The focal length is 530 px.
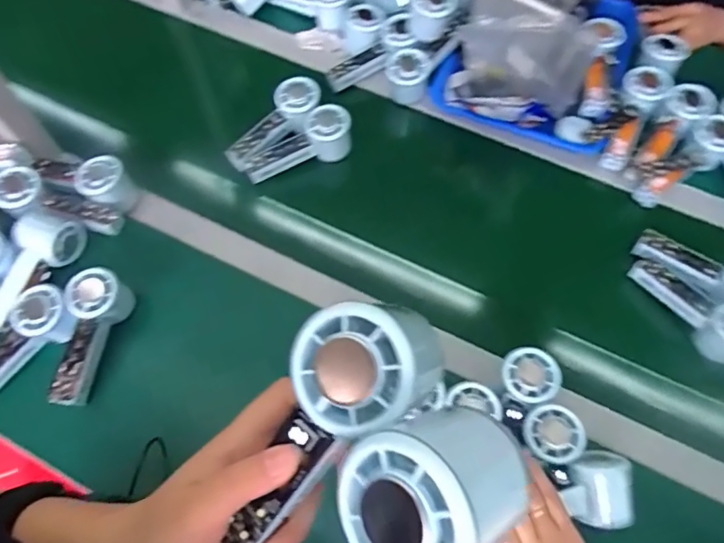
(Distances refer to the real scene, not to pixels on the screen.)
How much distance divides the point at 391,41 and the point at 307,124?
184 mm

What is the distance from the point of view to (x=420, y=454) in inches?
7.40

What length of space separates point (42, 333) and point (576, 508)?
0.59 m

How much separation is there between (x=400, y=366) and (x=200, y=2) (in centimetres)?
85.0

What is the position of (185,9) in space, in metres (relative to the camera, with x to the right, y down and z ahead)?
(-0.293, -0.434, 0.866)

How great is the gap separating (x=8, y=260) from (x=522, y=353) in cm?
60.5

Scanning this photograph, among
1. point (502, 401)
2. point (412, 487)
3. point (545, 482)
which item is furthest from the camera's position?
point (502, 401)

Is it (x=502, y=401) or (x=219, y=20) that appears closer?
(x=502, y=401)

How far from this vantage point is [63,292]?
1.935ft

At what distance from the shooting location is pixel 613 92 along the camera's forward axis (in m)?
0.74

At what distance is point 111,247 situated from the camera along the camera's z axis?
2.189 feet

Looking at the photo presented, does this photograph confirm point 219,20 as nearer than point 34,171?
No

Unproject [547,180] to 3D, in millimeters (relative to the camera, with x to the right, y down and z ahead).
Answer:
(287, -141, 821)

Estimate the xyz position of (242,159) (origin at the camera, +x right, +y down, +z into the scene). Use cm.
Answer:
(-16.1, -15.2, 71.1)

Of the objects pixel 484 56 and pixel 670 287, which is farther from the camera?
pixel 484 56

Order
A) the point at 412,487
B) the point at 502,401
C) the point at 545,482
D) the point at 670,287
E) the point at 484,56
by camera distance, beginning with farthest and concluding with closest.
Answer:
the point at 484,56 → the point at 670,287 → the point at 502,401 → the point at 545,482 → the point at 412,487

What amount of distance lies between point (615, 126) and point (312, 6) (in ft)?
1.59

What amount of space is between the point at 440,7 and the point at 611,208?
399mm

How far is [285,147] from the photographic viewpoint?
707 mm

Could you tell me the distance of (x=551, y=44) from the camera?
68.3cm

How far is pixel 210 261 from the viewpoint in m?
0.67

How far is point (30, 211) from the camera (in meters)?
0.65

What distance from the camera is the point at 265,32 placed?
84.5cm
